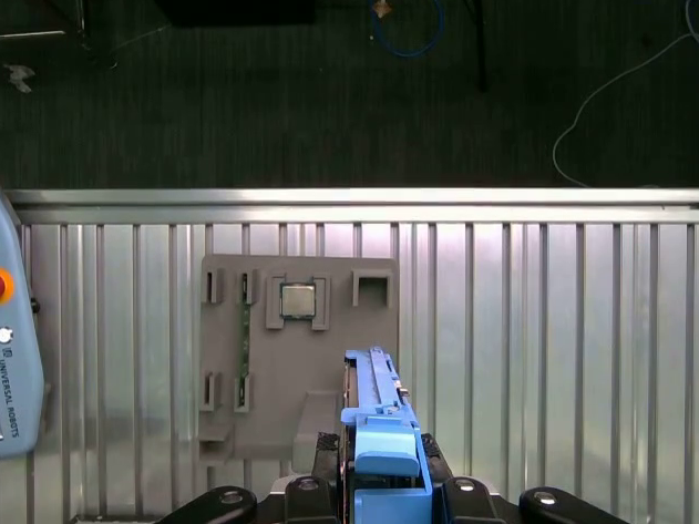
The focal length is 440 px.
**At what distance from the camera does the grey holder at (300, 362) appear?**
0.46 m.

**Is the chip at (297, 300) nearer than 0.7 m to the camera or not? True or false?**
True.

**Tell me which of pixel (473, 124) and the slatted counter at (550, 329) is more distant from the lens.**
Pixel (473, 124).

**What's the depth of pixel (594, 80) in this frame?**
1.30 m.

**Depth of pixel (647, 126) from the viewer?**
1.30 m.

